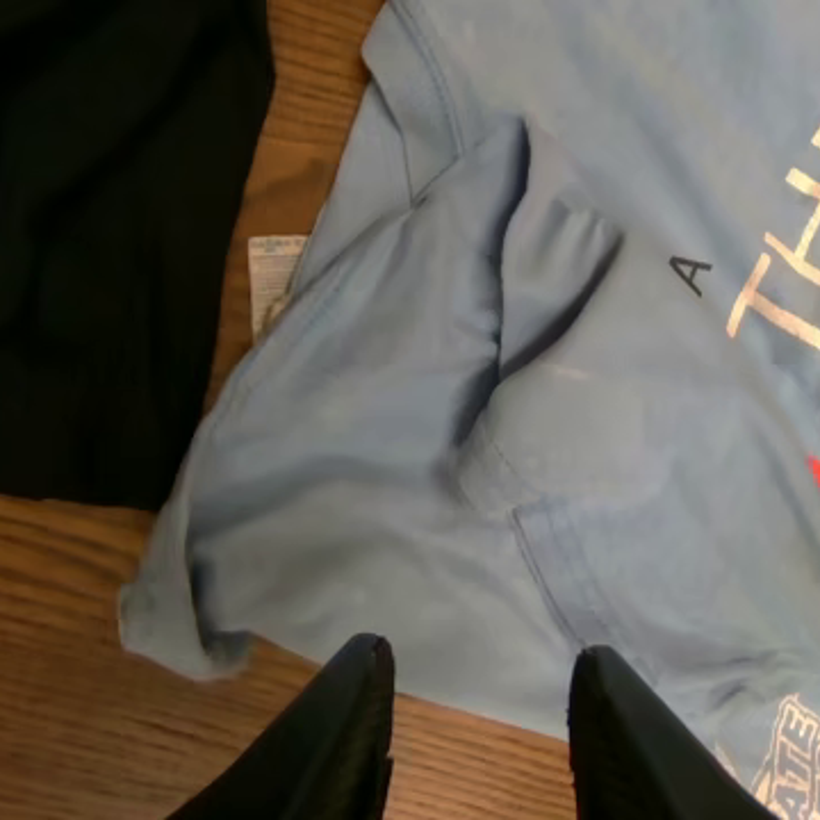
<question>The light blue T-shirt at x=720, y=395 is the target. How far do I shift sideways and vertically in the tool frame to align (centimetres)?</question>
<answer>right: 7.7, down: 2.9</answer>
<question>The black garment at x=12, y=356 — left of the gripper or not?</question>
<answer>Yep</answer>
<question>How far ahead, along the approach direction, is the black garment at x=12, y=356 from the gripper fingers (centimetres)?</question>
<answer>10.5</answer>
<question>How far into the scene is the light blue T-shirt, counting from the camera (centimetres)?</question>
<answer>24.1</answer>
